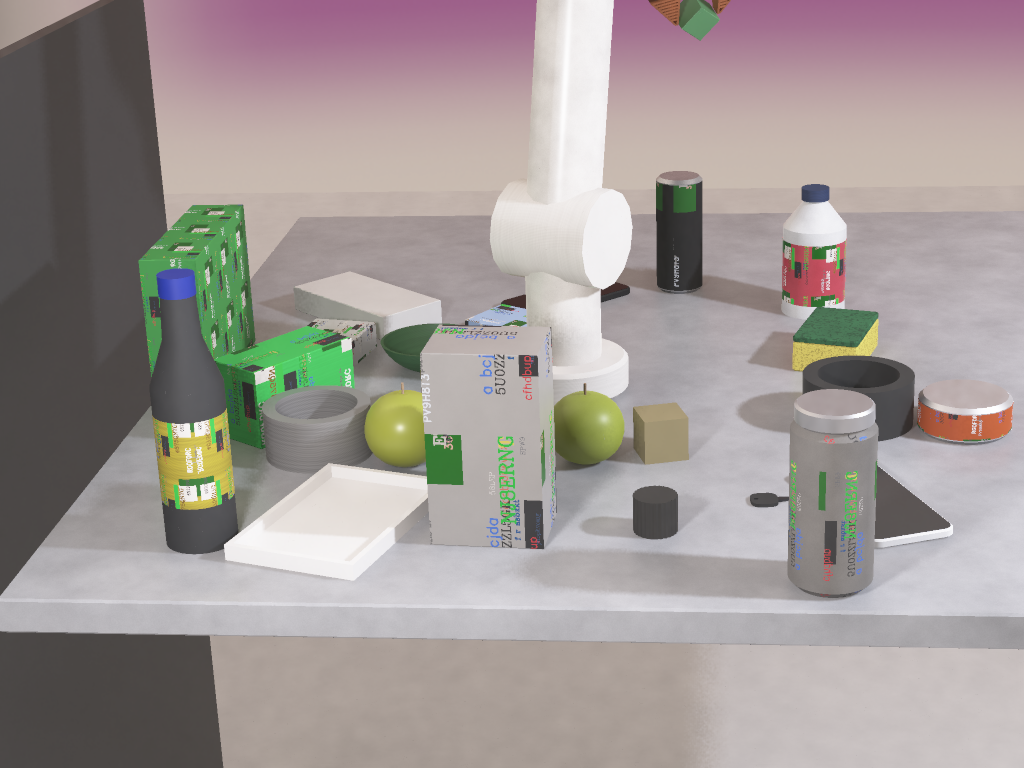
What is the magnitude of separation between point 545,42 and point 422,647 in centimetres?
175.7

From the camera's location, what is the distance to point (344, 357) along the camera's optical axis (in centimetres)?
178.1

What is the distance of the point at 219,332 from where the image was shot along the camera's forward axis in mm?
1865

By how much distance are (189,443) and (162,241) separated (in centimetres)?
41.6

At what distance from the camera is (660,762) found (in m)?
2.907

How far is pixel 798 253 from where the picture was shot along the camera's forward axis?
2001 mm

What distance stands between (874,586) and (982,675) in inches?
71.61

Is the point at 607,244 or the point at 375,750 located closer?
the point at 607,244

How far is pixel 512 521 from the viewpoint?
1494mm

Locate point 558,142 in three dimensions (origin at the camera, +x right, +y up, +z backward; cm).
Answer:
(4.4, 22.8, -174.2)

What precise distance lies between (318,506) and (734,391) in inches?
18.19

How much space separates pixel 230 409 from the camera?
173.7 centimetres

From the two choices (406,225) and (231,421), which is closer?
(231,421)

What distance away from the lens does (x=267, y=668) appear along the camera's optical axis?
323.8cm

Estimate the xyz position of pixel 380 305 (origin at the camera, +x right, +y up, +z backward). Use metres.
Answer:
(-0.145, 0.086, -2.033)

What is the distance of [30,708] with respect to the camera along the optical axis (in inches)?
80.26

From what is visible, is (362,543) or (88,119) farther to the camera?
(88,119)
